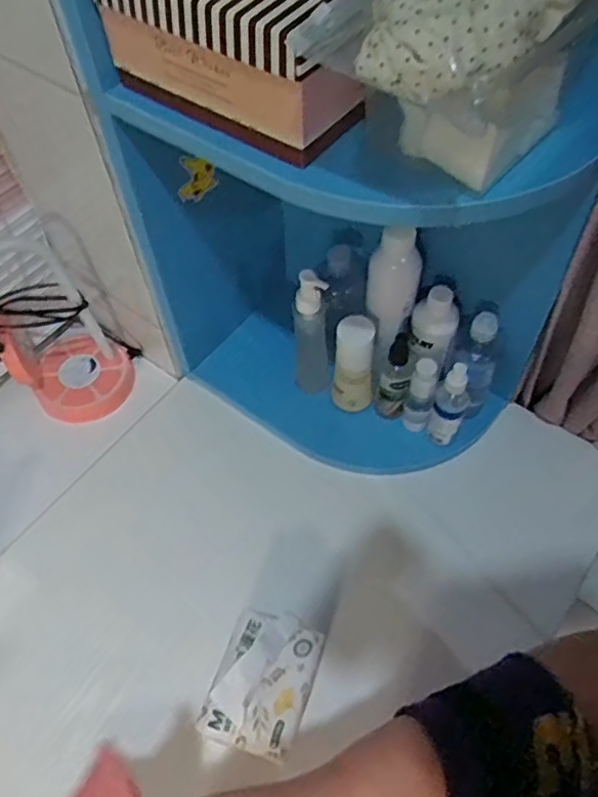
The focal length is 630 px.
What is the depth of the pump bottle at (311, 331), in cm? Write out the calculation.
Endpoints: (309, 269), (311, 393)
True span ≈ 14.9 cm
Span in pixels = √((311 - 309)² + (393 - 269)²) = 124 px
Depth = focal length · true span / span in pixels = 630 · 14.9 / 124 = 75.7 cm
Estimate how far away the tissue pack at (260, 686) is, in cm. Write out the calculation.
Endpoints: (292, 616), (237, 749)
True span ≈ 14.0 cm
Span in pixels = √((292 - 237)² + (749 - 616)²) = 144 px
Depth = focal length · true span / span in pixels = 630 · 14.0 / 144 = 61.2 cm
